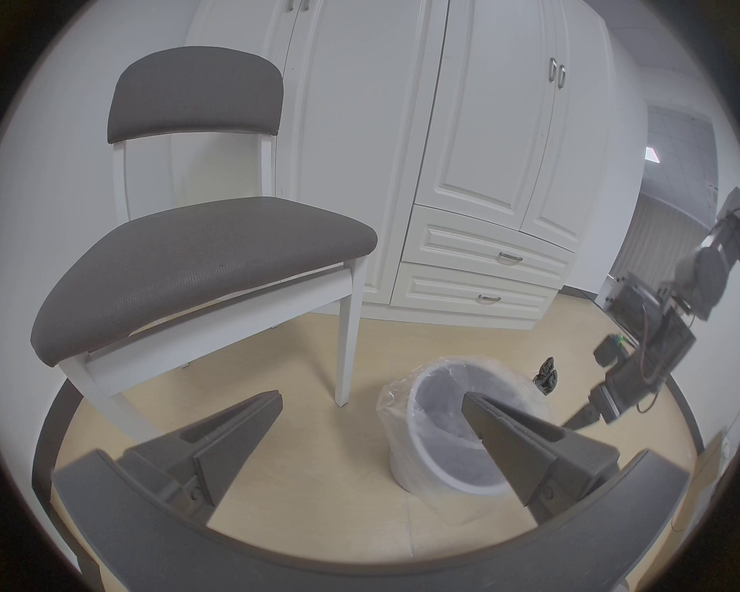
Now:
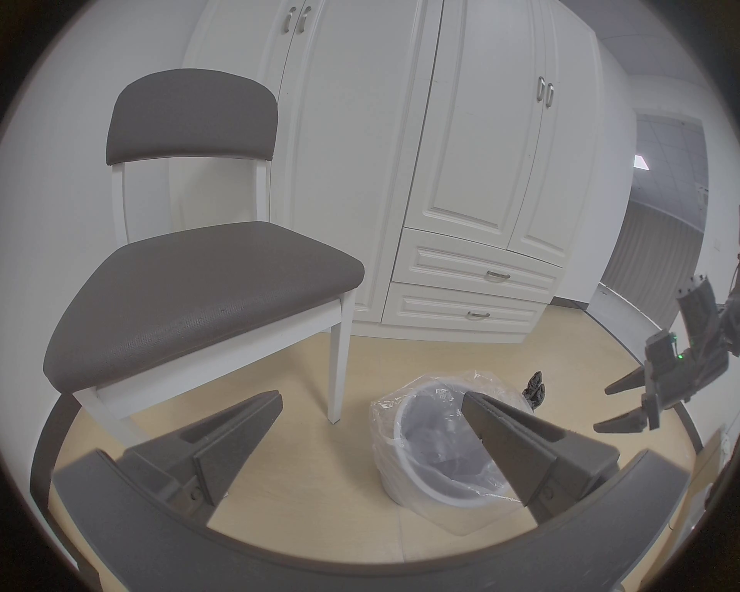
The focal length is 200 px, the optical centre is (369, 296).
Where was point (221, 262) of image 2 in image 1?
[224, 227]
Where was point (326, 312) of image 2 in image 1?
[336, 282]
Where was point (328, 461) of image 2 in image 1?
[335, 445]
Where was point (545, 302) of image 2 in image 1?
[557, 288]
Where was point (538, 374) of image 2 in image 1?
[550, 359]
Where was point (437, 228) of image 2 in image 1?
[449, 206]
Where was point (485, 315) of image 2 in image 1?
[496, 298]
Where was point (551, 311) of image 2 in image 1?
[560, 299]
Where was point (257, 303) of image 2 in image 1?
[261, 260]
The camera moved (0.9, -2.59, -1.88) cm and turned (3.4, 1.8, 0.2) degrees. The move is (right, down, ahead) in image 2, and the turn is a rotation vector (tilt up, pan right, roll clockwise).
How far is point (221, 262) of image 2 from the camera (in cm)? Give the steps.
In image 1: (224, 227)
Lens distortion: too large to triangulate
Estimated depth ≈ 20.9 cm
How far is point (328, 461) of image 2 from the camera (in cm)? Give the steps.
In image 1: (335, 445)
Lens distortion: too large to triangulate
Estimated depth ≈ 38.3 cm
